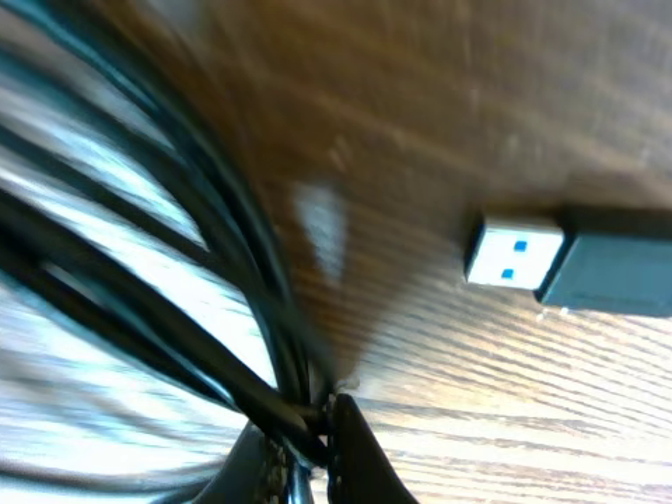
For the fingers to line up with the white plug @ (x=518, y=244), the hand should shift 3.3 centimetres right.
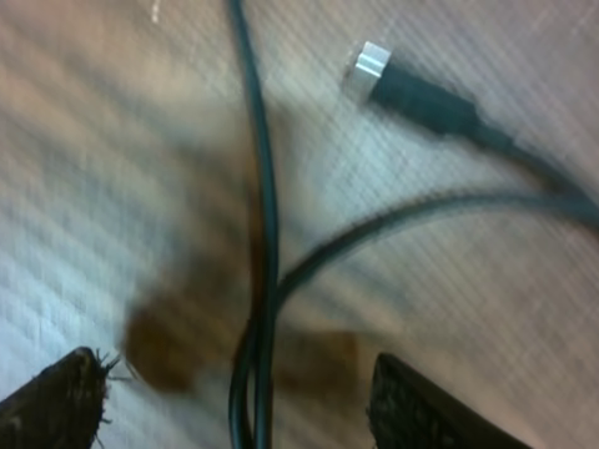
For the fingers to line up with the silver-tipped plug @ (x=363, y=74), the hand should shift 3.0 centimetres right.
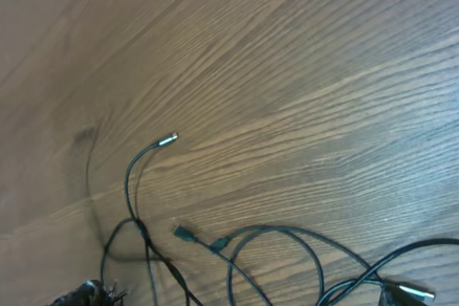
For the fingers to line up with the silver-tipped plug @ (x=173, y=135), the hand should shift 10.9 centimetres left.
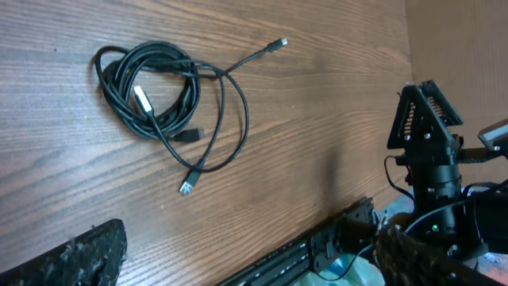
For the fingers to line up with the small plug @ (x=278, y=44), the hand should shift 3.4 centimetres right.
